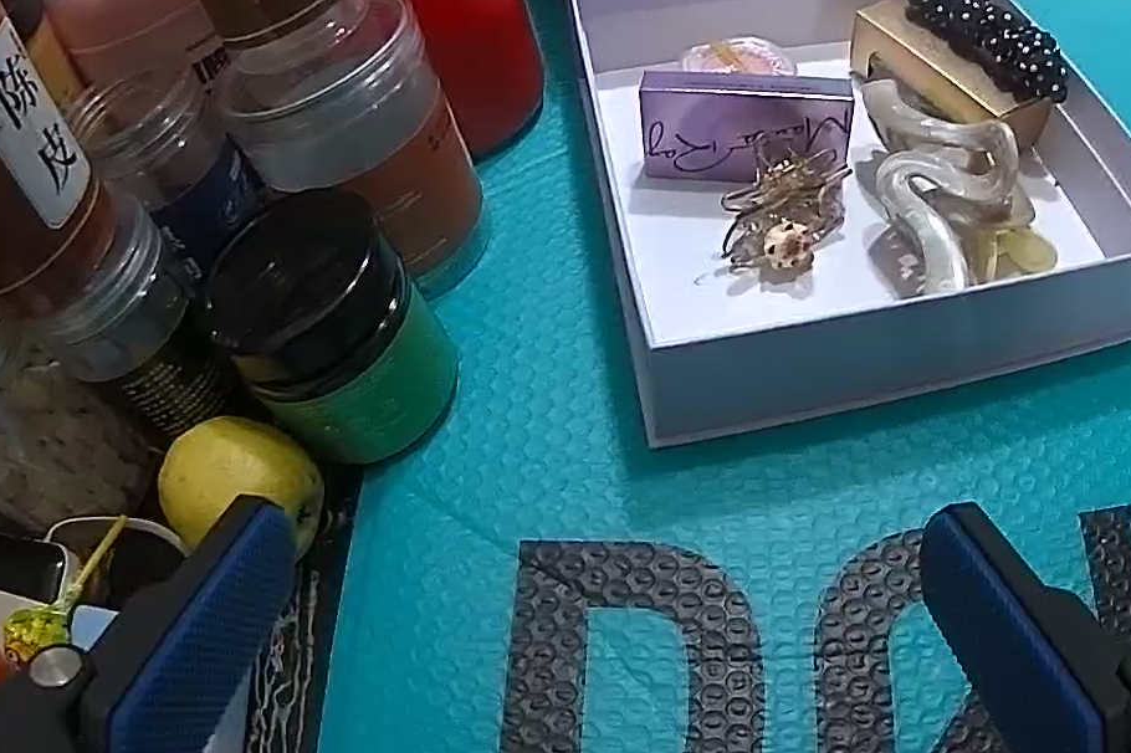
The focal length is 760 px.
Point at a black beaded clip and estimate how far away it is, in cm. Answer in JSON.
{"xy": [982, 32], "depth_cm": 31.2}
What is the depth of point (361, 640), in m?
0.227
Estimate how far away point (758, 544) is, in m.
0.236
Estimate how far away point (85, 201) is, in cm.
19.4
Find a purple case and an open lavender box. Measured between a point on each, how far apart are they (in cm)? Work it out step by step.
Purple case: at (740, 143), depth ≈ 31.8 cm
Open lavender box: at (901, 369), depth ≈ 24.9 cm
Offset in the image plane ≈ 10.0 cm
Depth offset = 31.8 - 24.9 = 6.9 cm
Total distance = √(offset in the image plane² + depth offset²) = √(10.0² + 6.9²) = 12.1 cm
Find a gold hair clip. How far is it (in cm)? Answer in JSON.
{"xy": [784, 218], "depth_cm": 30.2}
